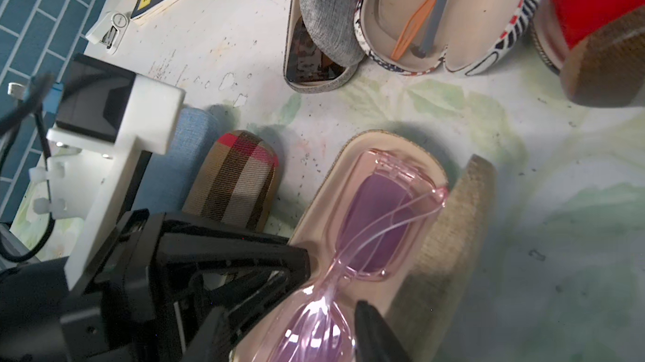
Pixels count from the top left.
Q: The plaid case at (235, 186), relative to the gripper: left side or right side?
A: Left
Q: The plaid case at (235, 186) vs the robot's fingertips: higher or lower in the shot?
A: Higher
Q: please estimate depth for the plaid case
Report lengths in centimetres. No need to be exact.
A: Roughly 22 centimeters
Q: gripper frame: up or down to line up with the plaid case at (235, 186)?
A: Down
